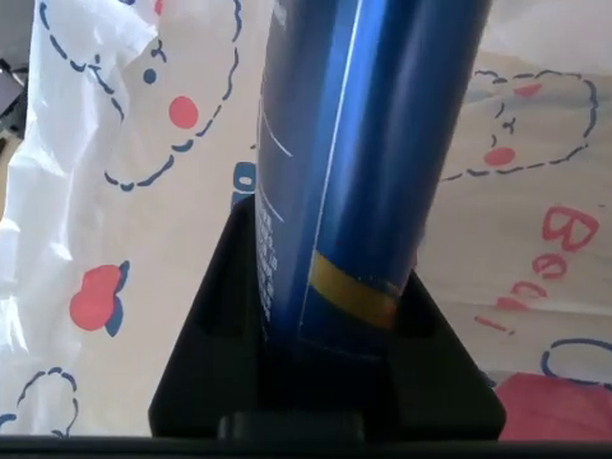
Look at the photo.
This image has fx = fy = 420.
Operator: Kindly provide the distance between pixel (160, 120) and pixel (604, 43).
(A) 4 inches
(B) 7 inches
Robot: B
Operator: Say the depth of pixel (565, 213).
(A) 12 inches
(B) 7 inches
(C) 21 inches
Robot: B
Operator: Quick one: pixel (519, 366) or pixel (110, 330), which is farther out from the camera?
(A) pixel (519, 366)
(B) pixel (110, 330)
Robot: B
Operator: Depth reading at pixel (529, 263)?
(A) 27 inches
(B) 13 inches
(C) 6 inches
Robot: C
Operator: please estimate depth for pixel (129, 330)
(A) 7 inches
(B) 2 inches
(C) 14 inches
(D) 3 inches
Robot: A
